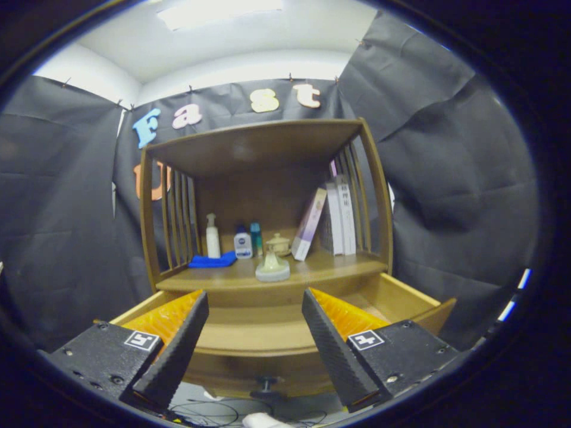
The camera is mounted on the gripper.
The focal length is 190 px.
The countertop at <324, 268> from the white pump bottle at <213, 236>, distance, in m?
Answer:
~0.41 m
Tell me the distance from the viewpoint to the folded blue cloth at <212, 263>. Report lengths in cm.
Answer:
About 54 cm.
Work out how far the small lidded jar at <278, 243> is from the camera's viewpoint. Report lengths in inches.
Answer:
Around 25 in.
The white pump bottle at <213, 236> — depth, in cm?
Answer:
64 cm or so.
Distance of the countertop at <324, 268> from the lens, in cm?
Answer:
Depth: 43 cm.
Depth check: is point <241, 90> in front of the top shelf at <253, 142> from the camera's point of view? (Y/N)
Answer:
N
